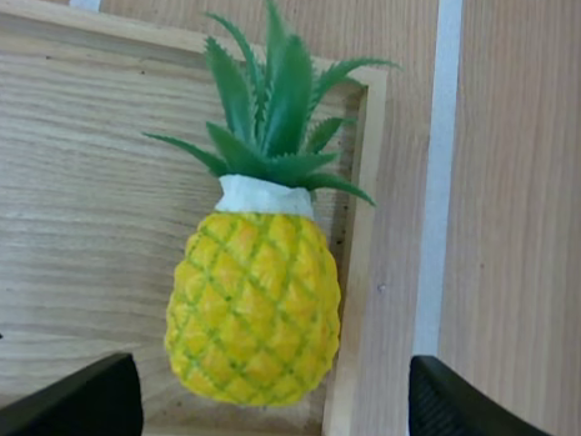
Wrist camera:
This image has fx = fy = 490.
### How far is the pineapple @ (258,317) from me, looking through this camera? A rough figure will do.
14 cm

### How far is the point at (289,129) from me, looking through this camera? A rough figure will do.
16 cm

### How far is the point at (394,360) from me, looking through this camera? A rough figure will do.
21 cm

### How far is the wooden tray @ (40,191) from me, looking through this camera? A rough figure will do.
20 cm

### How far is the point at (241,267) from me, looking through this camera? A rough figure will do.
14 cm

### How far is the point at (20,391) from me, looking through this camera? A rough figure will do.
18 cm

